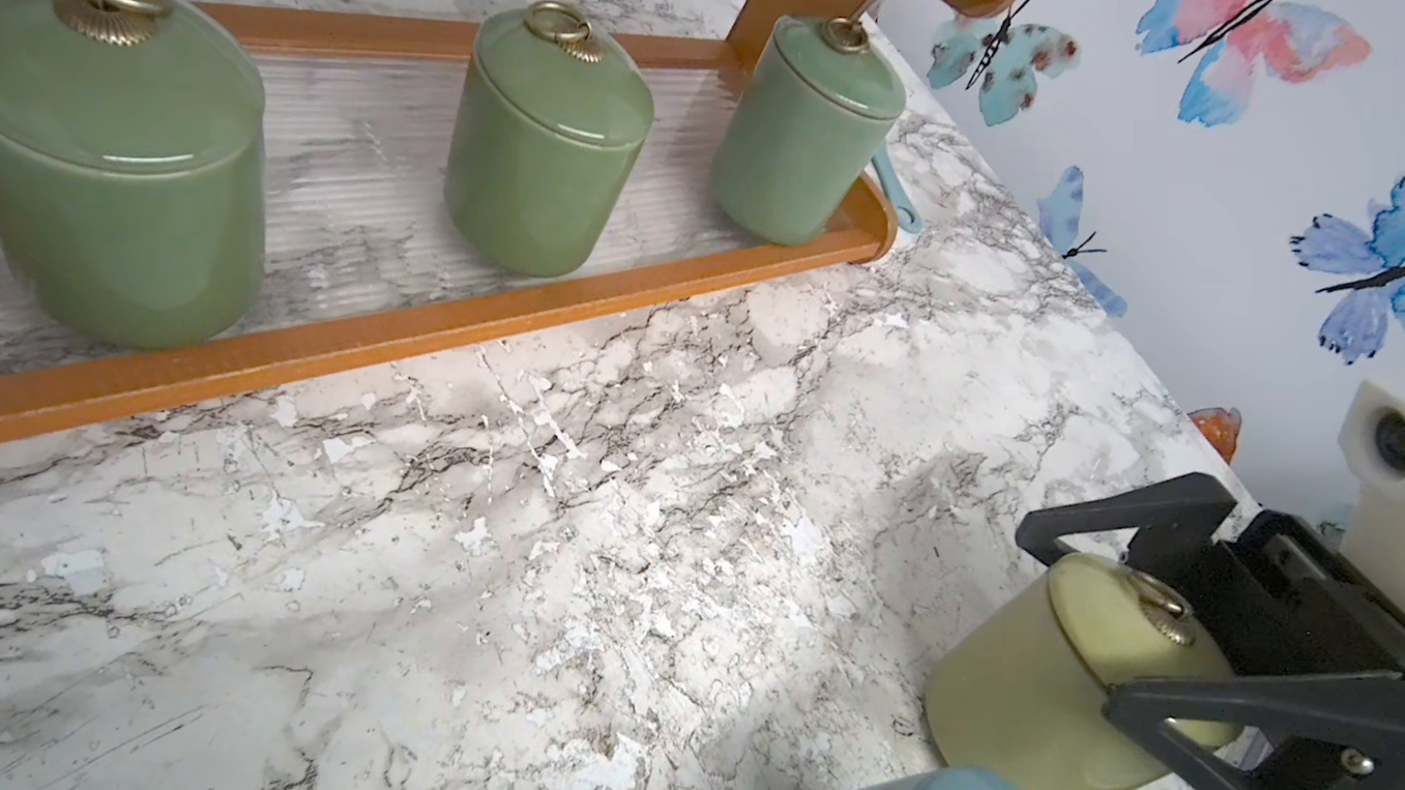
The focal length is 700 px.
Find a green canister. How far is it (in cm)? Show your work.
Location: (821, 108)
Endpoints: (743, 96), (868, 159)
Span in pixels = sqrt((868 - 743)^2 + (159 - 96)^2) = 140 px
True span ≈ 7.3 cm
Distance = focal length * true span / span in pixels = 700 * 7.3 / 140 = 36.5 cm
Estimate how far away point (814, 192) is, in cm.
38.3
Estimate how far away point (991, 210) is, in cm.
61.9
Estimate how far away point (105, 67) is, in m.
0.17
